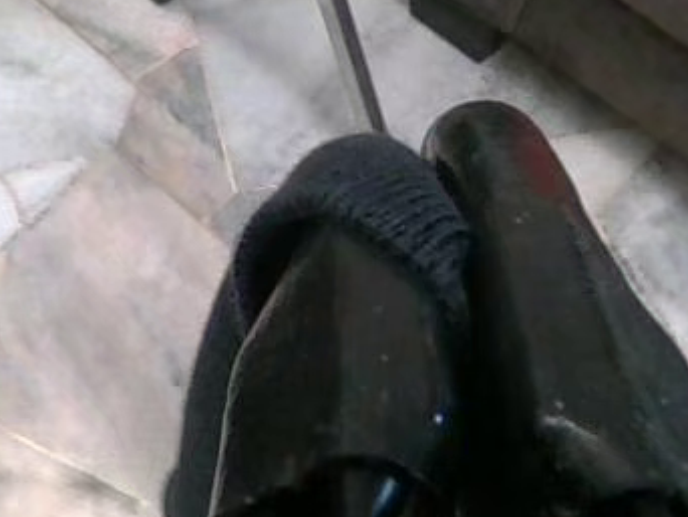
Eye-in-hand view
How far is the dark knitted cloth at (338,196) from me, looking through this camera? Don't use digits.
Seven centimetres

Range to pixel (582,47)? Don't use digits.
Eighty-five centimetres

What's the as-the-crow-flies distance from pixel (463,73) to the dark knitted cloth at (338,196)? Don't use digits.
Ninety-seven centimetres

